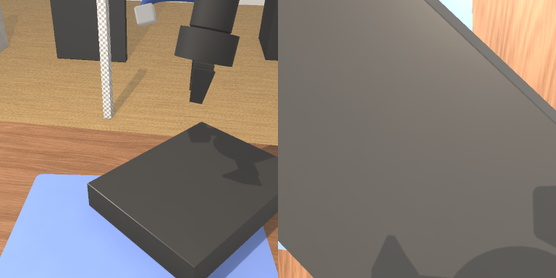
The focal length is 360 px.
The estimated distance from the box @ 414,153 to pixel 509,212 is 63 mm.
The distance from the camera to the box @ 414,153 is 207 mm.
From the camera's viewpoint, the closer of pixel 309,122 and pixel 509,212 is pixel 509,212.
